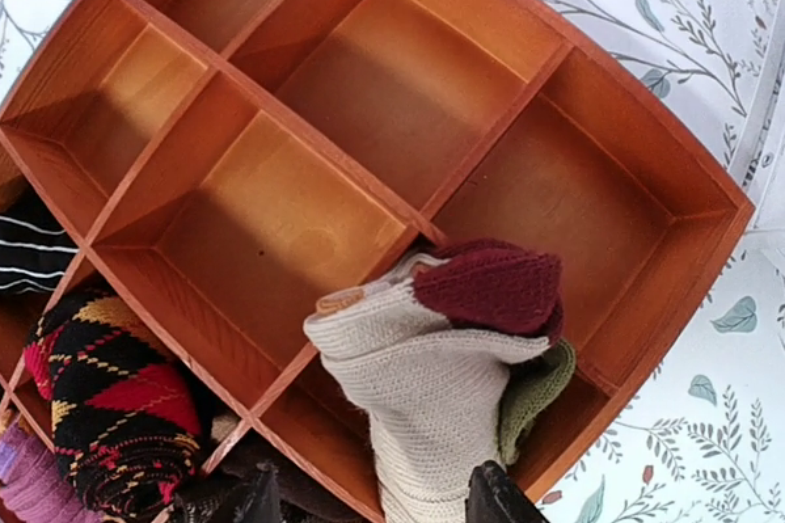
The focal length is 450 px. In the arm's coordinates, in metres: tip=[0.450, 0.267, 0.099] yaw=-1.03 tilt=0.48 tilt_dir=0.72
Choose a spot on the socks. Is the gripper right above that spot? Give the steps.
Socks: pixel (425, 376)
Going straight down, the gripper lands at: (383, 437)
Error right in the image ≈ 0.012 m
Error up in the image ≈ 0.020 m
Image right, in the arm's axes = (cos(yaw), sin(yaw)) = (cos(-1.03), sin(-1.03)) = (0.515, -0.857)
Image up, in the arm's axes = (-sin(yaw), cos(yaw)) = (0.857, 0.515)
Move = error right * image right + error up * image up = 0.012 * (0.515, -0.857) + 0.020 * (0.857, 0.515) = (0.023, 0.000) m
Target = tip + move = (0.450, 0.267) + (0.023, 0.000) = (0.473, 0.267) m
Distance to move = sqrt(0.023^2 + 0.000^2) = 0.023 m
Lined up (within 0.02 m)? 0.023 >= 0.02, so no
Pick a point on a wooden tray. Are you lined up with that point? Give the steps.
Wooden tray: pixel (720, 224)
Going straight down, the gripper lands at: (383, 437)
Error right in the image ≈ 0.123 m
Error up in the image ≈ 0.061 m
Image right, in the arm's axes = (cos(yaw), sin(yaw)) = (cos(-1.03), sin(-1.03)) = (0.515, -0.857)
Image up, in the arm's axes = (-sin(yaw), cos(yaw)) = (0.857, 0.515)
Move = error right * image right + error up * image up = 0.123 * (0.515, -0.857) + 0.061 * (0.857, 0.515) = (0.116, -0.074) m
Target = tip + move = (0.450, 0.267) + (0.116, -0.074) = (0.566, 0.193) m
Distance to move = sqrt(0.116^2 + (-0.074)^2) = 0.138 m
Lined up (within 0.02 m)? 0.138 >= 0.02, so no
